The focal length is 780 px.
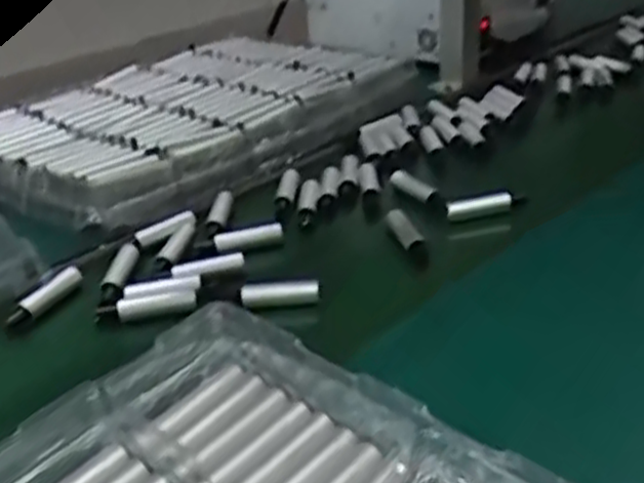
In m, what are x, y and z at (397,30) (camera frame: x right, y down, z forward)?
(0.114, -0.320, 1.185)

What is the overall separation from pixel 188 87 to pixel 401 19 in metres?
0.354

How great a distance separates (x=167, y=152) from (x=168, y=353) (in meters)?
0.343

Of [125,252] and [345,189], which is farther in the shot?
[345,189]

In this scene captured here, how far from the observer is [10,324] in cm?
65.4

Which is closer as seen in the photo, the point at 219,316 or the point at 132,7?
the point at 219,316

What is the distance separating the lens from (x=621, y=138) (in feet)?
3.508

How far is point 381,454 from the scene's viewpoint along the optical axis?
47.0 centimetres

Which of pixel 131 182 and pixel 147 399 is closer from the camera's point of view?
pixel 147 399

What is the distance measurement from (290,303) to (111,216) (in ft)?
0.696

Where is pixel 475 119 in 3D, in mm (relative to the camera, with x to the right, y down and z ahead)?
(190, -151, 968)

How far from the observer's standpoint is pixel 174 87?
1025 mm

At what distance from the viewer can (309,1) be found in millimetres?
1273

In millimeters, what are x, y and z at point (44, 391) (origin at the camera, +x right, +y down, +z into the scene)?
(-242, 131, 678)

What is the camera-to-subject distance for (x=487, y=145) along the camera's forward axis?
0.920 metres

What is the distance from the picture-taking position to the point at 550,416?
0.864 m

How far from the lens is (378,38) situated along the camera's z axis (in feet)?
3.992

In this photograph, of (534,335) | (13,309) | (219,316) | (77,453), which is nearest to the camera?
(77,453)

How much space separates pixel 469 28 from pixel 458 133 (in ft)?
0.666

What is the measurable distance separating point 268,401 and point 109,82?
685mm

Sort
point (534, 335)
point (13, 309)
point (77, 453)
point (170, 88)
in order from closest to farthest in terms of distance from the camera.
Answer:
point (77, 453)
point (13, 309)
point (534, 335)
point (170, 88)

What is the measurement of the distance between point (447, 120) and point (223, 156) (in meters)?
0.295

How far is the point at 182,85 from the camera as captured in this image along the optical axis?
1.032m
